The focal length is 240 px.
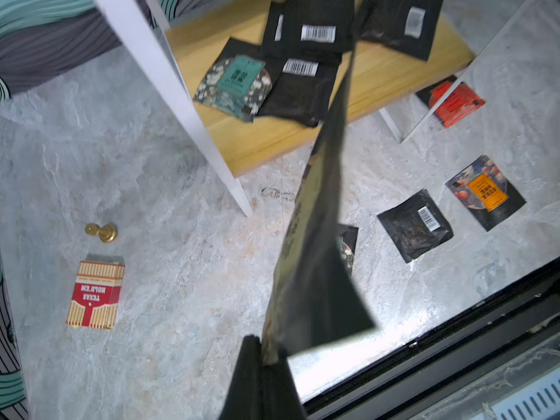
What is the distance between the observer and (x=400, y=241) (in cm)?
38.0

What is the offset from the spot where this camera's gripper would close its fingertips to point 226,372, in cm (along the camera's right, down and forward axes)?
(-7.2, 17.3, 24.5)

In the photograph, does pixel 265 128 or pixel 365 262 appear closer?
pixel 265 128

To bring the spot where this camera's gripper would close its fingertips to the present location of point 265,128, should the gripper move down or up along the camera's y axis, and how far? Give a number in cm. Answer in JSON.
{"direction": "up", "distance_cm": 13.2}

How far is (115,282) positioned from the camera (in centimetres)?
35.6

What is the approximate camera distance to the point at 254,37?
27.4 centimetres

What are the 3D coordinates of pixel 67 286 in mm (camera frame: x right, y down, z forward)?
(-365, 123, 373)

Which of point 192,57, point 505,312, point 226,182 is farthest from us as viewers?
point 505,312

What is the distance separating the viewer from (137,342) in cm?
35.0

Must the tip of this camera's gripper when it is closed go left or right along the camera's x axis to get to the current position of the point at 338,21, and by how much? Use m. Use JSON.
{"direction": "right", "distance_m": 0.071}

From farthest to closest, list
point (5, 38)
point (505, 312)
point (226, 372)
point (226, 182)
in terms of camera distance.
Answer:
point (5, 38) → point (505, 312) → point (226, 372) → point (226, 182)

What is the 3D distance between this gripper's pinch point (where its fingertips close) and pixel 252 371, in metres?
0.02

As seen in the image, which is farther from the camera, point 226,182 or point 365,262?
point 365,262

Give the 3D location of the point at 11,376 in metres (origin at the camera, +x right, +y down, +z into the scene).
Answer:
(-0.420, 0.243, 0.329)

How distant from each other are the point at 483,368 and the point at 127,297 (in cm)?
52.9

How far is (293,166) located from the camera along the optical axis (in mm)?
412

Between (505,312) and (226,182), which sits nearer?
(226,182)

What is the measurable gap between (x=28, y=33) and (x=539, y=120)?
3.044 feet

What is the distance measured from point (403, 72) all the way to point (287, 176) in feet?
0.67

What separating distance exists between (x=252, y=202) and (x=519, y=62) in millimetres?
523

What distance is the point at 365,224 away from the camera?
38.7cm

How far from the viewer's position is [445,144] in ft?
1.37

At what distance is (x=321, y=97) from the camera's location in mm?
251

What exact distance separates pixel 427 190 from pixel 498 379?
255 mm

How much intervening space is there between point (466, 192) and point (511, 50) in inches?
10.82

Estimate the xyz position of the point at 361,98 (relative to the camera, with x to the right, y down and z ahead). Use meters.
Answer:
(0.084, -0.109, 0.256)

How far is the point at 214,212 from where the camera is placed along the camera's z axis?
0.39 m
